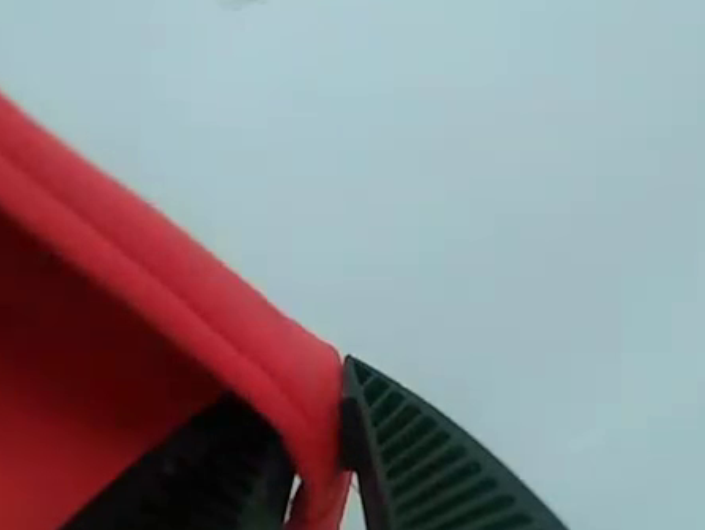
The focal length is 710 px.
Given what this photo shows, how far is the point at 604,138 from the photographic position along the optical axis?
462 millimetres

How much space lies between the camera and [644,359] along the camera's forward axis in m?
0.50

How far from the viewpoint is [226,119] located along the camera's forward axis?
49.7 cm

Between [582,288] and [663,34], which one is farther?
[582,288]

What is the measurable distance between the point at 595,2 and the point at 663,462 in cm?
32.7

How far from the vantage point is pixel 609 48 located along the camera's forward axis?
1.447 feet

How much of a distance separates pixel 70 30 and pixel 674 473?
527 mm

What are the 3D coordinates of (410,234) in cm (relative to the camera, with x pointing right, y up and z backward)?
(4.1, 2.1, -50.7)

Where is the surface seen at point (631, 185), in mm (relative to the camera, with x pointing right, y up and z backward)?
(186, 53, -469)

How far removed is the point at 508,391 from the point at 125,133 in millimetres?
333

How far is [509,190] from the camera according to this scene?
485 millimetres

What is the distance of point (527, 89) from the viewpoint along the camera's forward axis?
45.9cm

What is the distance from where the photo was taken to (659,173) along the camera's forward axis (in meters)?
0.46

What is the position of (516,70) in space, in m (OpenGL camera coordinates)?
(0.106, 0.126, -0.456)

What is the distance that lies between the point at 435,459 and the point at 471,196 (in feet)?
1.31

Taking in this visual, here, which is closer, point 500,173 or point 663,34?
point 663,34

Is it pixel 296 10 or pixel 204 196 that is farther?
pixel 204 196

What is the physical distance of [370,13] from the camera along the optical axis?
1.489 ft

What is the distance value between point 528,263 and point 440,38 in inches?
6.49

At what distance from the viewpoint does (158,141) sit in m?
0.51

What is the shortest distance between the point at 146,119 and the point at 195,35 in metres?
0.07
